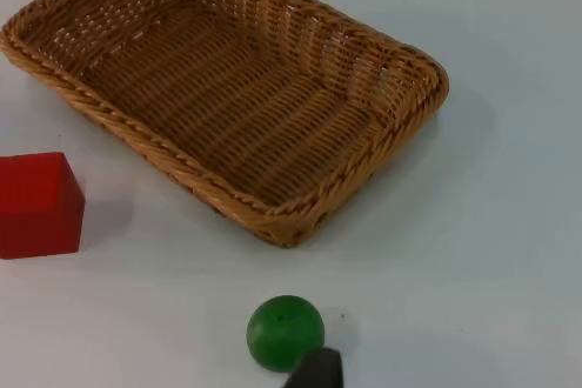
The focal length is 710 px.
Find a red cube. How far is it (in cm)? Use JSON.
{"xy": [38, 205], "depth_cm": 43.1}
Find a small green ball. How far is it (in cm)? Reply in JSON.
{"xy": [285, 333], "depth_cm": 38.9}
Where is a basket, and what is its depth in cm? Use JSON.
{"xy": [353, 186], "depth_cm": 42.9}
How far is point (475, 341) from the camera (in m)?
0.429
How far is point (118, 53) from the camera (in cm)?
57.4
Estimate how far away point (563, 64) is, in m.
0.582
